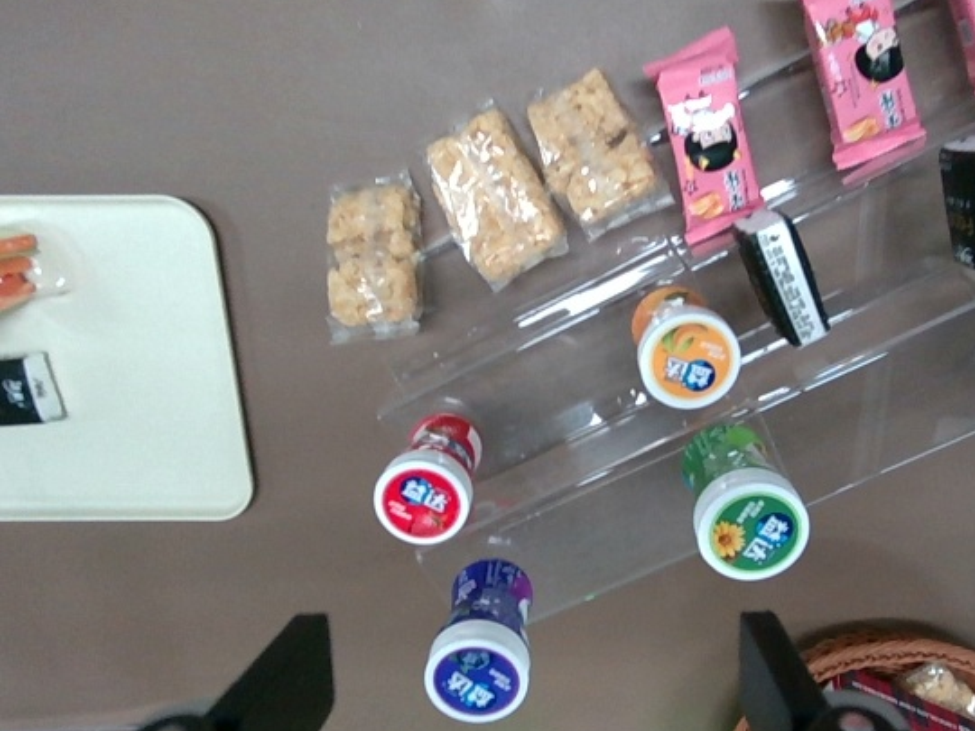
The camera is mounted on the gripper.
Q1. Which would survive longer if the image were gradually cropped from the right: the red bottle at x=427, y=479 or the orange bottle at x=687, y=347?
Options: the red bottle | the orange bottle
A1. the red bottle

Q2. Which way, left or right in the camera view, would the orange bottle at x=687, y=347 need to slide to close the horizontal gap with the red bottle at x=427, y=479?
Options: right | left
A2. left

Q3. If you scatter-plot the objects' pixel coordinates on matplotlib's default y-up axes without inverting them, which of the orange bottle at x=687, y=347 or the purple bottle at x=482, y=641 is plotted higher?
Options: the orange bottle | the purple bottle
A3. the purple bottle

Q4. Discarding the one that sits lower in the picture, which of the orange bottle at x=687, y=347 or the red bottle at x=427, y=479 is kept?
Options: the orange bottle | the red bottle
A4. the orange bottle

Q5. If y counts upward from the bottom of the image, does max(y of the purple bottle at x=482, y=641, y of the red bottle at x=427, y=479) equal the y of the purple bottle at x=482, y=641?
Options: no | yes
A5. no

